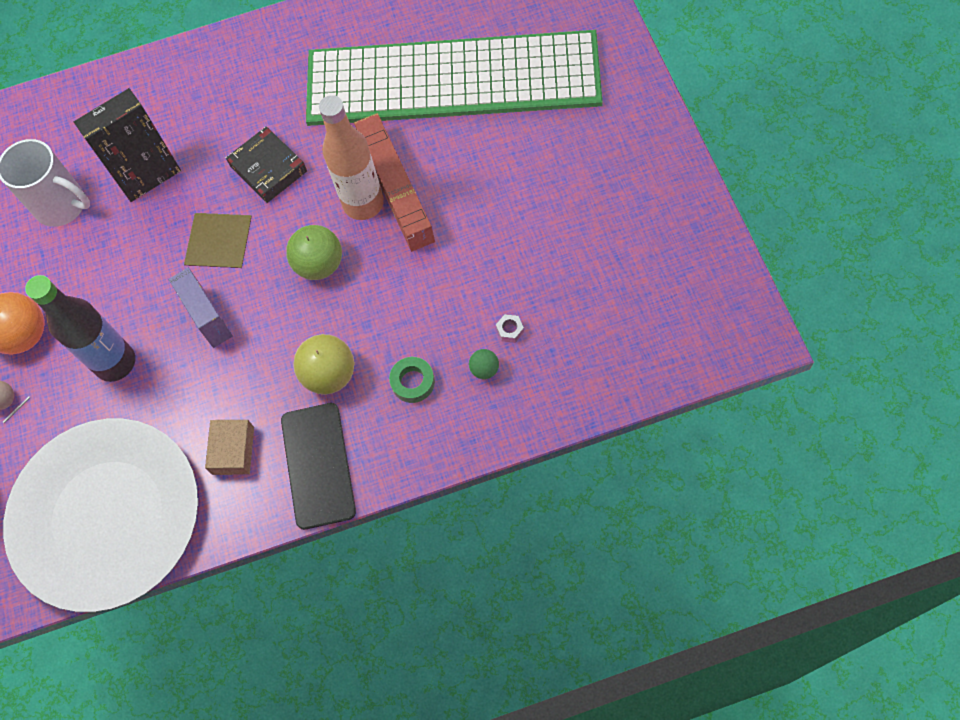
<question>how far is the plate at 100,515 from the spot at 779,197 in real life
I need it in m.</question>
<answer>1.78</answer>
<question>How far is the plate at 100,515 from where the picture was taken? I need it in m.</question>
<answer>1.39</answer>
<question>camera to the box at 266,164 distance pls
I need it in m.</question>
<answer>1.55</answer>
<question>Between the spot at 380,715 and the spot at 546,381, what's closest to the camera?</question>
<answer>spot at 546,381</answer>
<question>Distance, the bottle at 349,162 to the box at 266,164? I need it in m.</question>
<answer>0.20</answer>
<question>Which has the larger depth value, the spot at 349,538 or the bottle at 349,162?</question>
<answer>spot at 349,538</answer>
<question>what depth is the spot at 779,197 at
I need it in m.</question>
<answer>2.57</answer>
<question>Which of these is closer to the viewer: the spot at 510,491 or the spot at 666,100?</question>
<answer>spot at 666,100</answer>
